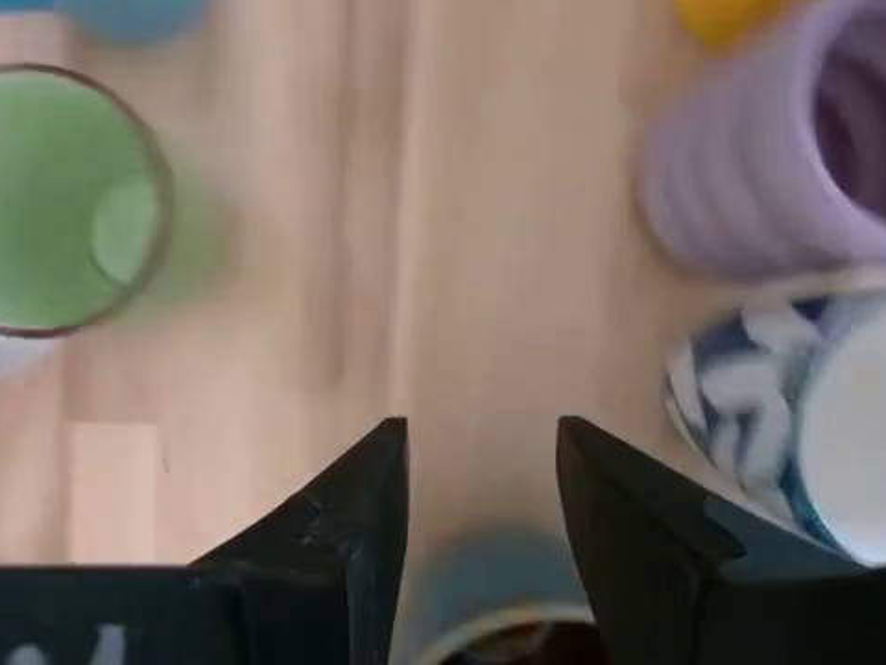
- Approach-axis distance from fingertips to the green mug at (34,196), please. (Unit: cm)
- 14.8 cm
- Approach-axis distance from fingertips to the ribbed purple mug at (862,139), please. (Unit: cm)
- 13.0 cm
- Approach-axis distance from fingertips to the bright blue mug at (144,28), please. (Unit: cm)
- 21.9 cm
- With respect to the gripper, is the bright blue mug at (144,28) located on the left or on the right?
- Left
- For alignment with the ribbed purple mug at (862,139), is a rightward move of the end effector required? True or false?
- True
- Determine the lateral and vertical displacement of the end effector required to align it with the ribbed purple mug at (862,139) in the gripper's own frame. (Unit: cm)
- Right: 14.5 cm; up: 4.7 cm
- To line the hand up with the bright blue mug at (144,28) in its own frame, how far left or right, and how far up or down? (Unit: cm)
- Left: 14.8 cm; up: 9.3 cm
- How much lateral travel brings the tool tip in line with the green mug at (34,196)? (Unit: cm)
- Left: 17.2 cm
